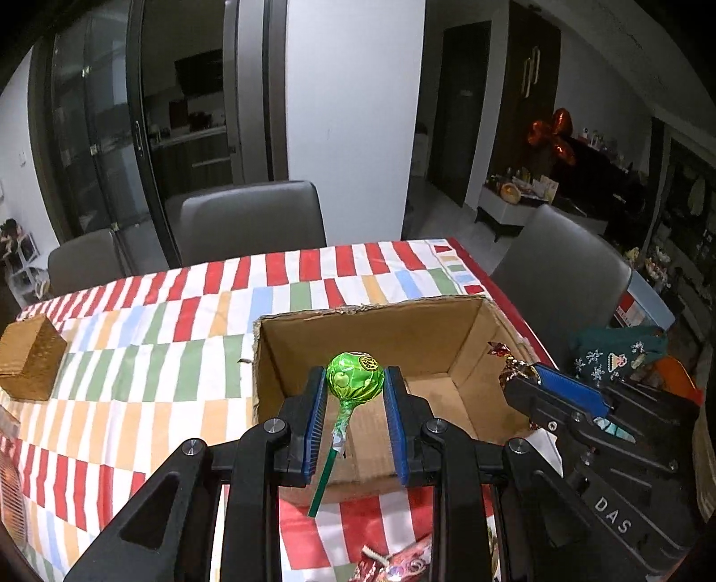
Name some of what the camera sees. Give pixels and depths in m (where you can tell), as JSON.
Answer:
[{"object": "small gold box", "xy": [28, 358]}, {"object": "open cardboard box", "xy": [359, 331], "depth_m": 0.261}, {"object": "green lollipop", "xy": [354, 375], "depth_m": 0.108}]

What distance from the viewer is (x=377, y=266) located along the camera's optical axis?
1.796 feet

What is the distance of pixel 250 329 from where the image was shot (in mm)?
411

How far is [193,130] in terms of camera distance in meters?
2.40

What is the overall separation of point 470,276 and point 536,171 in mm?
2421

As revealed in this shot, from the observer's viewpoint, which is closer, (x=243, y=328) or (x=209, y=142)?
(x=243, y=328)

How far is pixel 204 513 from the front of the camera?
0.156ft

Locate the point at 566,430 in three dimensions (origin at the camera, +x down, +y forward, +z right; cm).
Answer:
(5.5, 8.4, 9.2)

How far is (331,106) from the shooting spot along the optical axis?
3.122 feet

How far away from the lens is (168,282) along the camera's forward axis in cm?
48.7

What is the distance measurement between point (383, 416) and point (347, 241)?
1.25 meters

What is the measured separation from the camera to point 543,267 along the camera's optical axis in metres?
0.64

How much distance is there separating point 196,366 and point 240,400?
0.10 metres

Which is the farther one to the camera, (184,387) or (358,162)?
(358,162)

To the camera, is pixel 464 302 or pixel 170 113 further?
pixel 170 113

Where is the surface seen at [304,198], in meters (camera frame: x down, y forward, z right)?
(-0.259, 0.629, -0.122)

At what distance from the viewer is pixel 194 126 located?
237.5 centimetres

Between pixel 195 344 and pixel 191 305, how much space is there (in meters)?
0.10
